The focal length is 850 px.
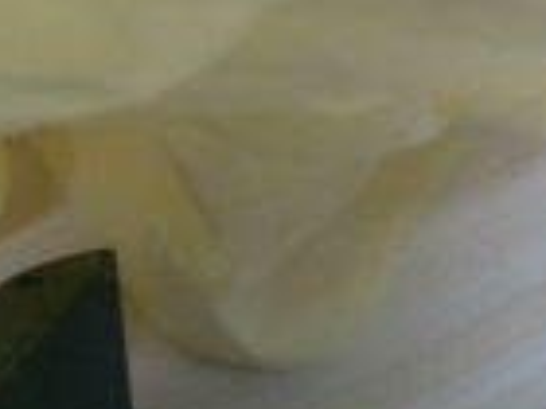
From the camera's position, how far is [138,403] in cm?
10.8

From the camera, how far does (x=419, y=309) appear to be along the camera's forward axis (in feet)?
0.373

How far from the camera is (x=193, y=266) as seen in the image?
104mm

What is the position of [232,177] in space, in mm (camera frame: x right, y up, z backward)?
(-5, 3, -112)

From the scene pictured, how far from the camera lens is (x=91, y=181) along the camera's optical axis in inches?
4.50

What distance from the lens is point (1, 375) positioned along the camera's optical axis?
73 mm

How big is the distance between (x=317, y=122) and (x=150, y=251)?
0.029 metres

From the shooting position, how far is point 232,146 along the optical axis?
0.378 ft

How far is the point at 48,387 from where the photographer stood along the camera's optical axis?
7.9 centimetres

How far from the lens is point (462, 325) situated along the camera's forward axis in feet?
0.366

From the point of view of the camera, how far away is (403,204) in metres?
0.108

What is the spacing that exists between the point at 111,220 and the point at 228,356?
2.4 cm

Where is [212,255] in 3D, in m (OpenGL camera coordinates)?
(-0.007, -0.006, -0.104)

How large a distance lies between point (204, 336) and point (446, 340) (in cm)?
3.3

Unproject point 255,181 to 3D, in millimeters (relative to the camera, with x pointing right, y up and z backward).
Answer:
(-2, 3, -111)
